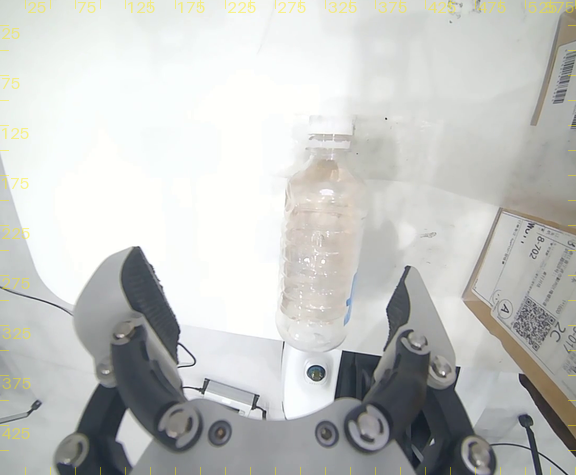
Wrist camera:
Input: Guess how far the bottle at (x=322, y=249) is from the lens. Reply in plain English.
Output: The bottle at (x=322, y=249) is at a depth of 18 centimetres.
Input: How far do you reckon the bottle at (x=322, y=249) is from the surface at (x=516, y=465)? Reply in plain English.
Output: The real-world distance between the bottle at (x=322, y=249) and the surface at (x=516, y=465) is approximately 207 centimetres.
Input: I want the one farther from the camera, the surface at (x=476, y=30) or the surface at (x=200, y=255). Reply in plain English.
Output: Between the surface at (x=476, y=30) and the surface at (x=200, y=255), the more distant from the lens is the surface at (x=200, y=255).
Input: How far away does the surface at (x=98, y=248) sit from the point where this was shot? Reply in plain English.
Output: From where the picture was taken, the surface at (x=98, y=248) is about 26 centimetres away.
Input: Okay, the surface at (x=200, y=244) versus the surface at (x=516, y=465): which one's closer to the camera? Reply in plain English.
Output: In this photo, of the surface at (x=200, y=244) and the surface at (x=516, y=465), the one closer to the camera is the surface at (x=200, y=244).
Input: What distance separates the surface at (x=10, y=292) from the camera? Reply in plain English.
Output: The depth at the surface at (x=10, y=292) is 111 centimetres.
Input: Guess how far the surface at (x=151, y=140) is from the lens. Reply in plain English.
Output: The camera is separated from the surface at (x=151, y=140) by 22 centimetres.
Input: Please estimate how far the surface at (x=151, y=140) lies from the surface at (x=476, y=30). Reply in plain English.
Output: The real-world distance between the surface at (x=151, y=140) and the surface at (x=476, y=30) is approximately 26 centimetres.
